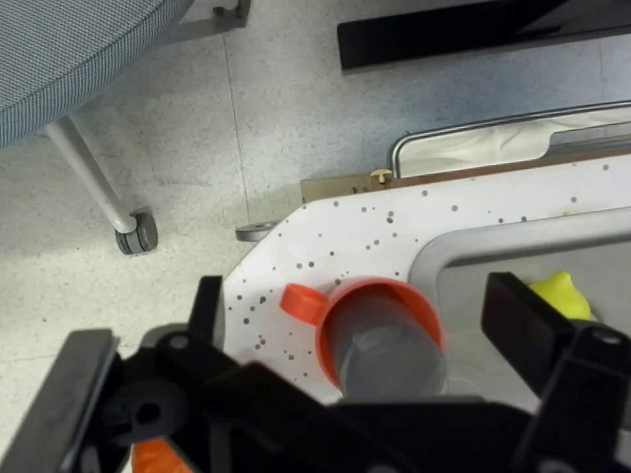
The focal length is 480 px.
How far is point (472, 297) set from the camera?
0.33m

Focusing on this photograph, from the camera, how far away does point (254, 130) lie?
0.79 meters

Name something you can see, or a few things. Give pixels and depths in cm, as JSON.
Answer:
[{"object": "red cup", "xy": [304, 304], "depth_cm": 22.3}]

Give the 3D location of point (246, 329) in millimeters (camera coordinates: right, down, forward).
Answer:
(-37, 49, 253)

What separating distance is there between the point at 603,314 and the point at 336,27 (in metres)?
0.60

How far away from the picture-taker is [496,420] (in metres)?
0.09

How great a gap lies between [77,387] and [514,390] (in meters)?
0.32

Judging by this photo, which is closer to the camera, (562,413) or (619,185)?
(562,413)

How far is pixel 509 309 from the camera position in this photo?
0.14 metres

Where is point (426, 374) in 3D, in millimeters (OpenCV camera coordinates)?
(41, 52, 185)

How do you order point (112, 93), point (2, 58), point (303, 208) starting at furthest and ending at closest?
point (112, 93), point (2, 58), point (303, 208)

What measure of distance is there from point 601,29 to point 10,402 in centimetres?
116.4

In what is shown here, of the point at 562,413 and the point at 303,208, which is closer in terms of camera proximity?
the point at 562,413

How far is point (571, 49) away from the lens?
32.31 inches

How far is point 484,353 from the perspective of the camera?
33.7 centimetres

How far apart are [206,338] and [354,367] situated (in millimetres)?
87

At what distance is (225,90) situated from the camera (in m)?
0.78

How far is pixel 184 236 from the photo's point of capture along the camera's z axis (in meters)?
0.79
